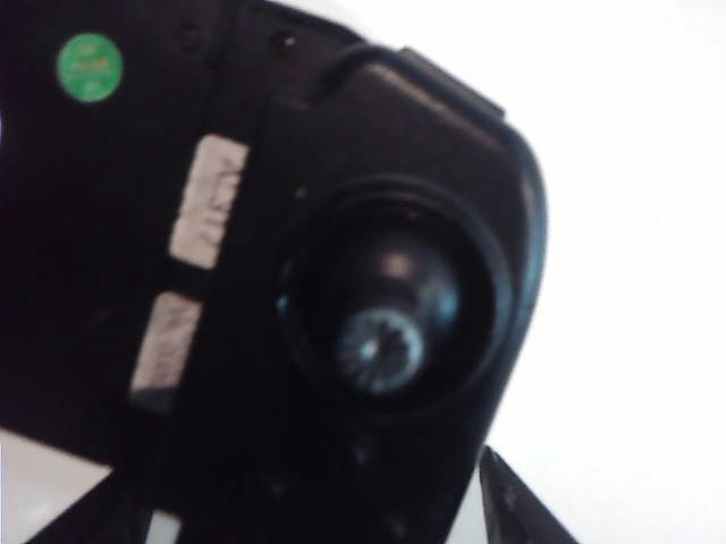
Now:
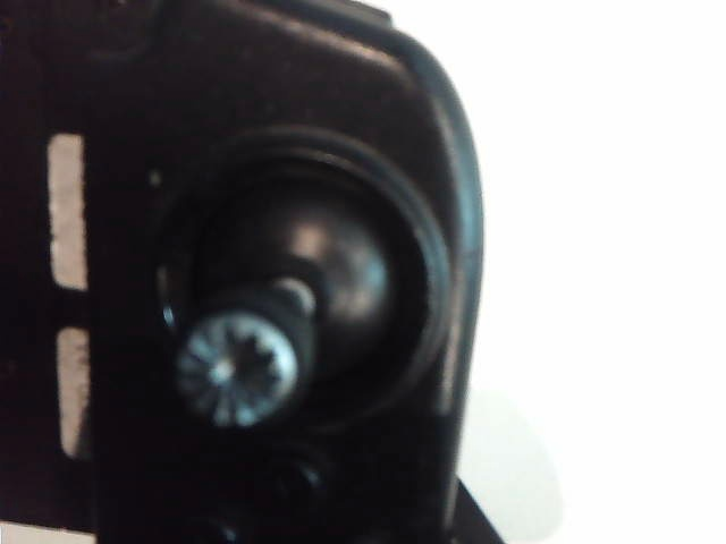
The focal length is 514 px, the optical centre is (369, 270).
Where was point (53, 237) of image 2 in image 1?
[180, 215]
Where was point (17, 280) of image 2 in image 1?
[136, 244]
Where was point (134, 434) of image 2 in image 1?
[223, 392]
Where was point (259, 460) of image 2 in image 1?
[326, 431]
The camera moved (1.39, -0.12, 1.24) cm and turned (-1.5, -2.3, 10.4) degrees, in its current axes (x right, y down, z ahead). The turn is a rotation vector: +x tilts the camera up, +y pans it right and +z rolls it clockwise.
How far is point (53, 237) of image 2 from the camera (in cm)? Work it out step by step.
In image 1: (180, 215)
Lens distortion: small
Corrected for the turn = (180, 215) rotated by (1.5, 2.3, -10.4) degrees = (195, 235)
Disparity in x = 195 - 53 = 142 px
Pixels from centre = 195 - 369 = -174 px
Depth = (focal length * move right - pixels from centre * move ahead) / disparity = (514 * 1.39 - (-174) * 1.24) / 142 = (714.46 - (-215.76)) / 142 = 930.22 / 142 = 6.6 cm
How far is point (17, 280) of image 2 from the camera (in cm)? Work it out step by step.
In image 1: (136, 244)
Lens distortion: small
Corrected for the turn = (136, 244) rotated by (1.5, 2.3, -10.4) degrees = (158, 271)
Disparity in x = 158 - 17 = 141 px
Pixels from centre = 158 - 369 = -211 px
Depth = (focal length * move right - pixels from centre * move ahead) / disparity = (514 * 1.39 - (-211) * 1.24) / 141 = (714.46 - (-261.64)) / 141 = 976.1 / 141 = 6.9 cm
